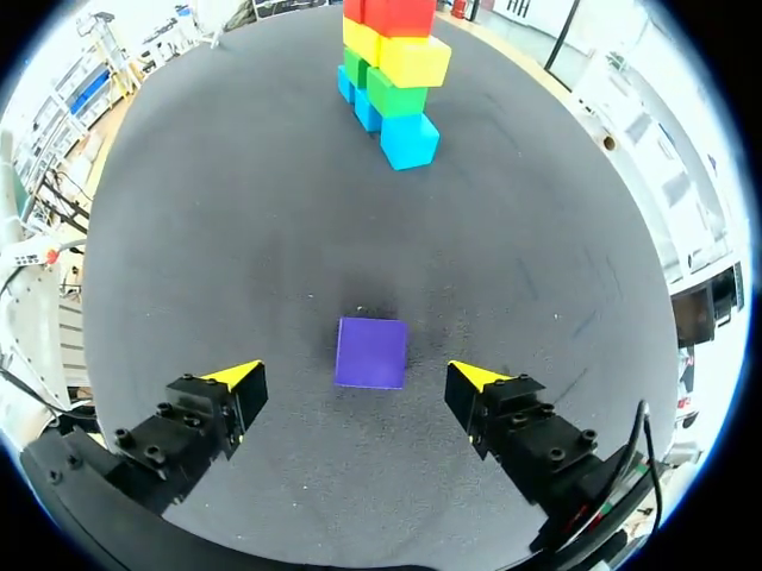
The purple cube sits 10.2 centimetres from the camera.
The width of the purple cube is 3.0 centimetres.
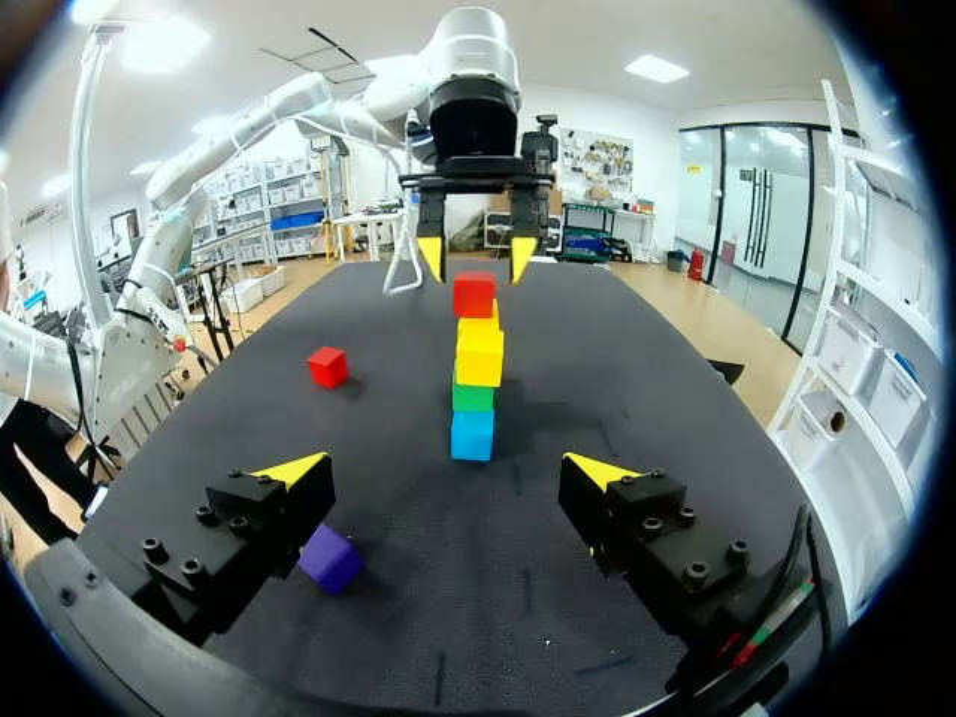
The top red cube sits 23.3 centimetres from the camera.
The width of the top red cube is 3.1 centimetres.
